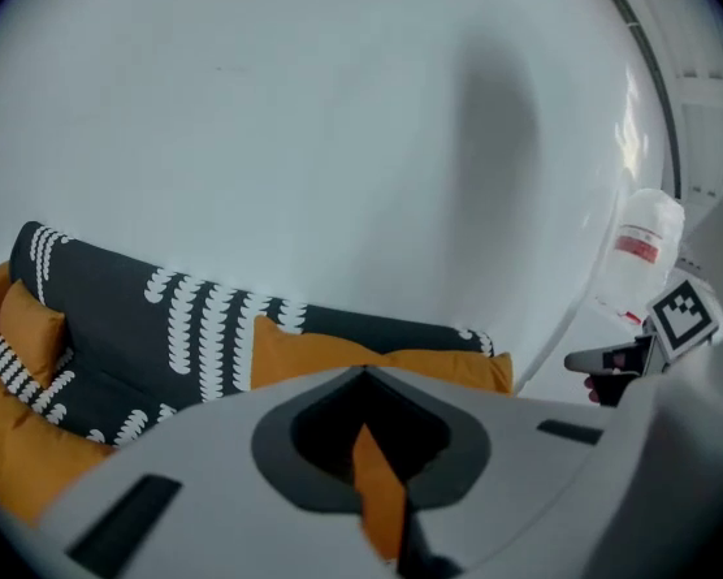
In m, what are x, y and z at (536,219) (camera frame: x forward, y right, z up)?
(0.339, 0.396, 0.151)

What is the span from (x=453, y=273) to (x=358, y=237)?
0.672 feet

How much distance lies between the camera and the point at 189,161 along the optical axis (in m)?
0.208

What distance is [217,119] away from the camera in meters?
0.188

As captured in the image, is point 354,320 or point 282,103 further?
point 354,320

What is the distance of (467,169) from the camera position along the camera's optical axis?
0.910 ft

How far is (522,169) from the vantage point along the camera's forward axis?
0.284 meters

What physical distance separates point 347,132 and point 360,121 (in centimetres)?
2.5

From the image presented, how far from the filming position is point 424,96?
21.4cm

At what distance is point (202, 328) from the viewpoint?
26.8 cm

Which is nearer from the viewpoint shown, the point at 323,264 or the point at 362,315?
the point at 323,264

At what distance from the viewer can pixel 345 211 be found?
0.941 ft

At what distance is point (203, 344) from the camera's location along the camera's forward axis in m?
0.272

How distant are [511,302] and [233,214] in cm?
63.6

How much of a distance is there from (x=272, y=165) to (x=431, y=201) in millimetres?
256

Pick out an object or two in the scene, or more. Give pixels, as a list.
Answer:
- cushion (321, 350)

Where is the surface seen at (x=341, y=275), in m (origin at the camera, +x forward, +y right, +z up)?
(0.336, -0.035, 0.024)

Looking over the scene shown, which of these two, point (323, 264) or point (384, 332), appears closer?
point (323, 264)
